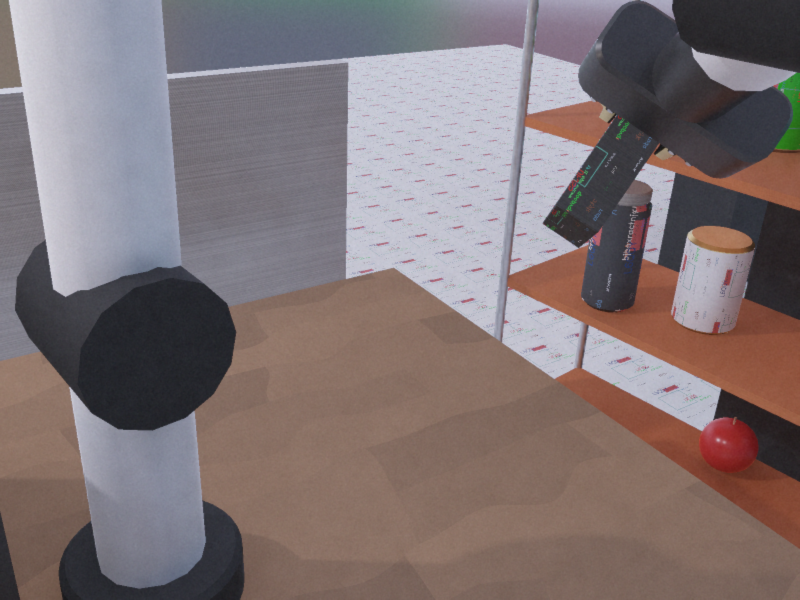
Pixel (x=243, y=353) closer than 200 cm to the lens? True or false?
True.
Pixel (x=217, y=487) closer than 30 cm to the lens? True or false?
False.
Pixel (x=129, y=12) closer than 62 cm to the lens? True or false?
True.
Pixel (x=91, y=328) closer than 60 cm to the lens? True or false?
True.
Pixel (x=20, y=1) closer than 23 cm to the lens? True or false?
False.
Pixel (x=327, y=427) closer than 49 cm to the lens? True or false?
False.
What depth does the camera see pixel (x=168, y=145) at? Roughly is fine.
Roughly 39 cm.
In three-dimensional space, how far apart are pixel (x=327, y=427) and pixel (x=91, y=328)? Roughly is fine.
Roughly 33 cm.
